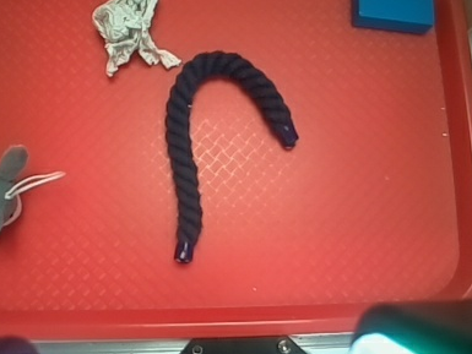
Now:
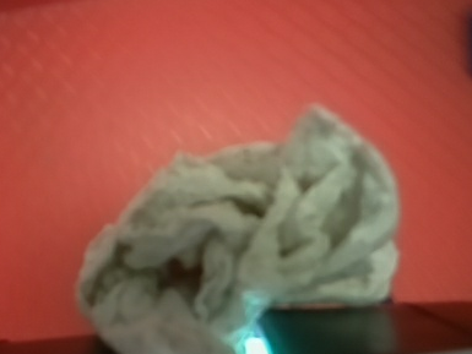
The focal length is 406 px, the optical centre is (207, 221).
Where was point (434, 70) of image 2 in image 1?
[329, 18]
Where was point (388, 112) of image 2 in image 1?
[301, 35]
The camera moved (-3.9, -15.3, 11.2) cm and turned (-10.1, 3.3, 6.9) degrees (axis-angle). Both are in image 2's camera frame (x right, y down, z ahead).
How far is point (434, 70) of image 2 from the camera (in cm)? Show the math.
Match in image 1: (329, 18)
Lens distortion: too large to triangulate
Depth by eye ≈ 16.1 cm
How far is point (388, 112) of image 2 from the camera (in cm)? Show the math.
Match in image 1: (301, 35)
Lens distortion: small
Without the rotation = (301, 35) rotated by (10.1, -3.3, -6.9) degrees = (256, -67)
Disparity in y = -67 − 112 = -179 px
Pixels from centre = -67 − 221 = -288 px
Depth = (focal length × move down − pixels from centre × move ahead) ÷ disparity = (406 × (-15.3) − (-288) × 11.2) ÷ (-179) = (-6211.8 − (-3225.6)) ÷ (-179) = -2986.2 ÷ (-179) = 16.7 cm
